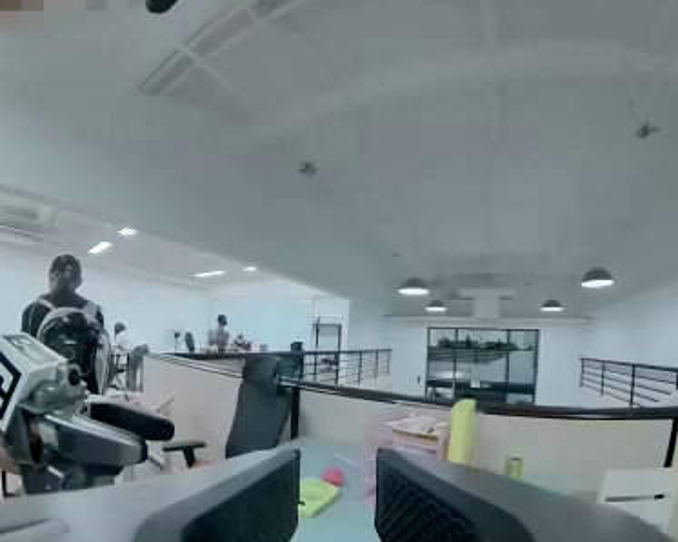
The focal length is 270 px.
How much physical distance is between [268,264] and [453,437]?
350.1 cm

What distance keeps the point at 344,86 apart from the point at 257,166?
4.759 feet

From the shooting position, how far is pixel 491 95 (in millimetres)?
2349

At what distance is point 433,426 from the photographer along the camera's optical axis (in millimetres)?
776

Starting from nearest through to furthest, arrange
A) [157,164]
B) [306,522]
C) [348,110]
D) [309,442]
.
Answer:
[306,522]
[309,442]
[157,164]
[348,110]

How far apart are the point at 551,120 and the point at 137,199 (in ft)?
14.120

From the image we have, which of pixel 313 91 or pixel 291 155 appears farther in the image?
pixel 291 155

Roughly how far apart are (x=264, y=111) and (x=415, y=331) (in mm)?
5959

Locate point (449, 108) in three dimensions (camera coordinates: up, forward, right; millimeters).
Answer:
(1714, 2607, 1129)

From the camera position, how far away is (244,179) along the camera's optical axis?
3271mm

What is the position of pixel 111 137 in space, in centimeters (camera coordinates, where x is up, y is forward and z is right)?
(130.1, 201.5, -204.3)

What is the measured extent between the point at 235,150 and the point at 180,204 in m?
0.912

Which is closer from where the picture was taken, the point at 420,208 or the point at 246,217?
the point at 246,217

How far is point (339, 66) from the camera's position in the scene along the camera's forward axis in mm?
2284

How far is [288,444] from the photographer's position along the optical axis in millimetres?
1119

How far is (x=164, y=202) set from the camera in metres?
2.556

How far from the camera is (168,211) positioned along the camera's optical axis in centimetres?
260.3

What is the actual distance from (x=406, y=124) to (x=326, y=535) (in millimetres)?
3431

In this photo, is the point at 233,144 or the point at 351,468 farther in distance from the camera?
the point at 233,144

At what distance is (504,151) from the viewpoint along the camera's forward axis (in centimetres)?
305.0

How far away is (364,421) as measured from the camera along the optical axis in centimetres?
116.8

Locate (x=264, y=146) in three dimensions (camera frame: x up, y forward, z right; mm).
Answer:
(1556, 3272, -907)

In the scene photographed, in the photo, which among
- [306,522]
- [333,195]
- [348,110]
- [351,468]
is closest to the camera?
[306,522]
